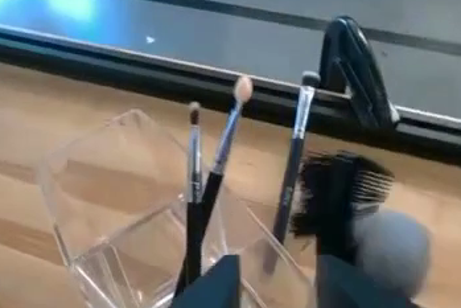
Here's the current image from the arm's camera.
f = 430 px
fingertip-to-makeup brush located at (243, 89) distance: 8.0 centimeters
